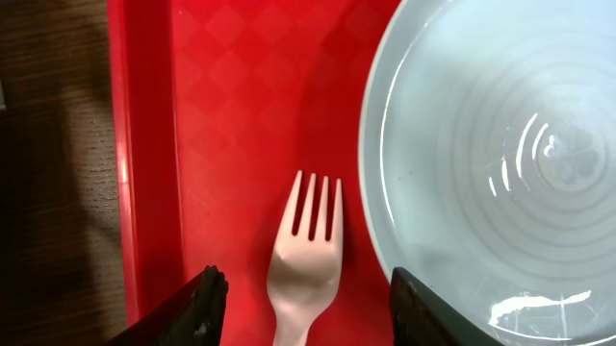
The white plate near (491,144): offset from the fingertips, in the hand frame? Measure in m.

right by 0.074 meters, then up by 0.028 meters, then forward by 0.047 meters

How far is the red tray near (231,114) from the tool's pointing line, up or down, in the wrist camera image? Measure in m.

up by 0.040 meters

Quick check: fingertips to the red tray, along the approach axis, how far? Measure in m.

0.047 meters

What is the distance that the fingertips are from the white fork? Measure in m.

0.020 meters

How much lateral travel brings the tool tip in line with the red tray? Measure in m.

left by 0.029 meters

